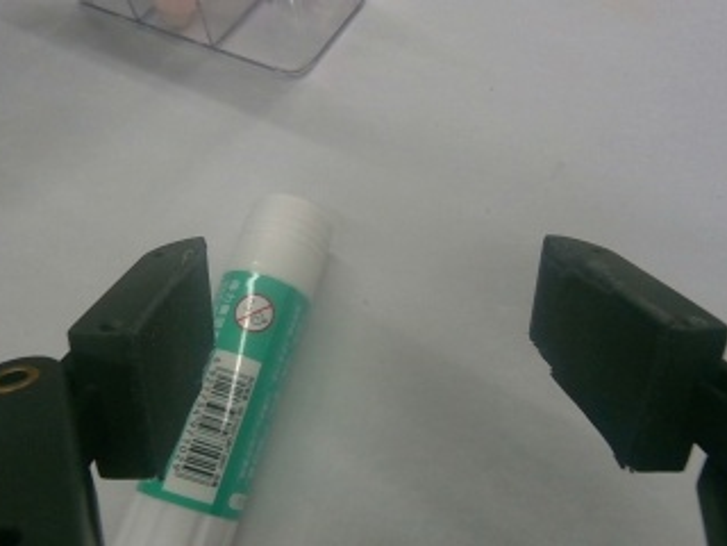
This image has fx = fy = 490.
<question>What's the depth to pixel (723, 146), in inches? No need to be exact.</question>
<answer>7</answer>
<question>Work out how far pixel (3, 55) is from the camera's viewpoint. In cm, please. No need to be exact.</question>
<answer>21</answer>
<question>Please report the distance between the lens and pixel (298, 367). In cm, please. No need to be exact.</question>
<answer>14</answer>
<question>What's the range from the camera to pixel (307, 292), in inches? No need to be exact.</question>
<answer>5</answer>
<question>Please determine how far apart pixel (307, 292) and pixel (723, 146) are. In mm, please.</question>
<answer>151</answer>
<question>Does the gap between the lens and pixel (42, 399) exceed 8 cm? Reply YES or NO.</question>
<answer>NO.</answer>
